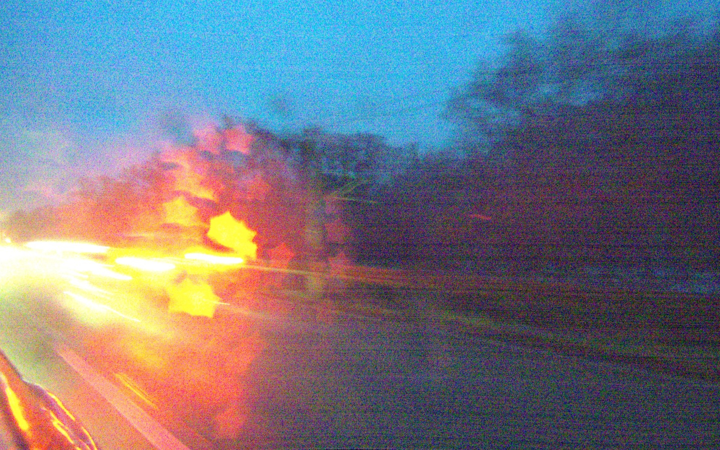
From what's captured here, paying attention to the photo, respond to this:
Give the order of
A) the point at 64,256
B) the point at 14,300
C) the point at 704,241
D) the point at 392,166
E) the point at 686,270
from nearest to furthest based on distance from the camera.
the point at 14,300 < the point at 64,256 < the point at 686,270 < the point at 704,241 < the point at 392,166

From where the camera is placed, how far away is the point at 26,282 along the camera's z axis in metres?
11.0

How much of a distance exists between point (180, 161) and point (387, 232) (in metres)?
39.0

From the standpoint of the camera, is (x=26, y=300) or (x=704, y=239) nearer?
(x=26, y=300)

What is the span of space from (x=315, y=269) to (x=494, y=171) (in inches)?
1020

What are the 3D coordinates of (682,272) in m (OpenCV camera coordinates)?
(21.74, 3.11, 24.78)

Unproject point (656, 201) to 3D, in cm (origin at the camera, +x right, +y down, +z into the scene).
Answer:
(2982, -213, 3693)

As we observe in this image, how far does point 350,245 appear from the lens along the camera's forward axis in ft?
136

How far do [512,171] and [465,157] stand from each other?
26.7 ft

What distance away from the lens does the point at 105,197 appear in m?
73.1

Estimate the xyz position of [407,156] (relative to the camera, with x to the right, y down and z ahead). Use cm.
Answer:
(764, -939, 5403)

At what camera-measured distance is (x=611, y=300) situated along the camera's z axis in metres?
4.52

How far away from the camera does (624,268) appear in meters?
28.4

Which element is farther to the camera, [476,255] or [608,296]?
[476,255]

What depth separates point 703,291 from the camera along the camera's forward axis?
3975mm

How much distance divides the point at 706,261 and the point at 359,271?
97.8 ft

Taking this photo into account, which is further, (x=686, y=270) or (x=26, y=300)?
(x=686, y=270)

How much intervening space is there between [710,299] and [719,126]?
37623 millimetres

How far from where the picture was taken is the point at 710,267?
24.9 metres

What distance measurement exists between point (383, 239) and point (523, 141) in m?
14.6

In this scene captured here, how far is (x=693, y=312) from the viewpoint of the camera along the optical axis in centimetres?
403

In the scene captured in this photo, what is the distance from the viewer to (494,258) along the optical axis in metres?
29.6

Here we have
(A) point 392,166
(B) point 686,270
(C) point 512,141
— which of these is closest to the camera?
(B) point 686,270
